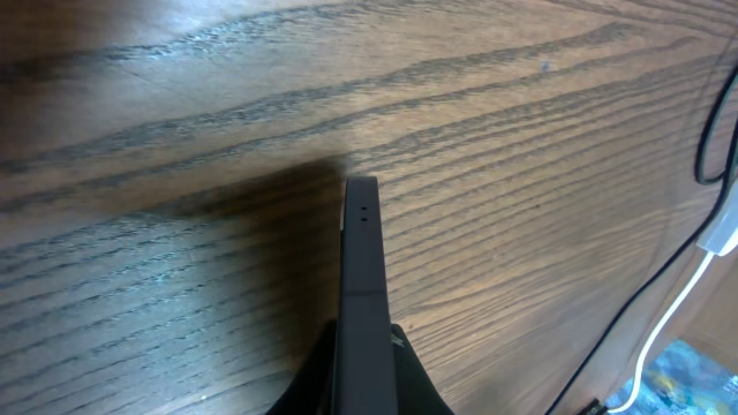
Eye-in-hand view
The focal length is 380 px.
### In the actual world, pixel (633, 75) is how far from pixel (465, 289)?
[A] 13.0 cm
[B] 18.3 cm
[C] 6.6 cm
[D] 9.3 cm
A

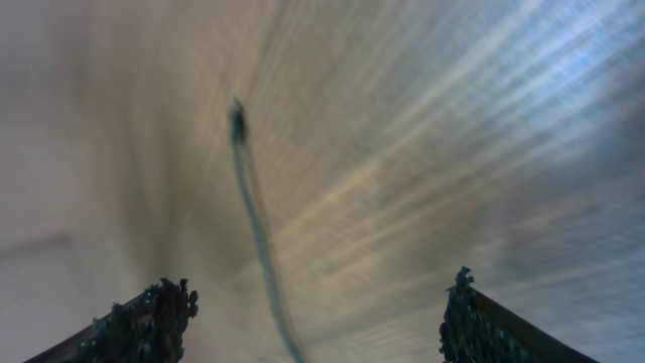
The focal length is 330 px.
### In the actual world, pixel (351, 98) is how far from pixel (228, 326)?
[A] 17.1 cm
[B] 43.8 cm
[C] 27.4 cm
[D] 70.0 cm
C

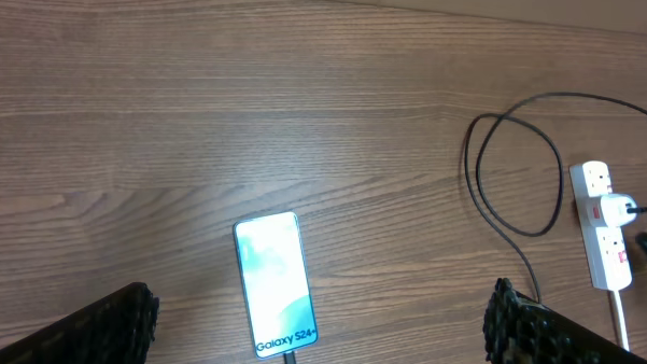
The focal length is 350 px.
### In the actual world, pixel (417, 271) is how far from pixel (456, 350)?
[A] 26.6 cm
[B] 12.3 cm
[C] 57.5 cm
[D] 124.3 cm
B

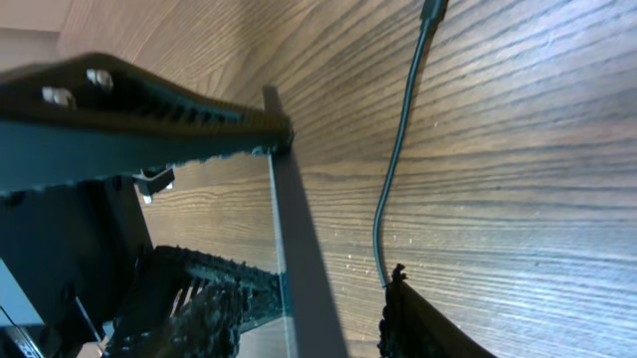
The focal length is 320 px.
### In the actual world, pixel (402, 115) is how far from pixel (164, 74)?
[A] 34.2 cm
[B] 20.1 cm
A

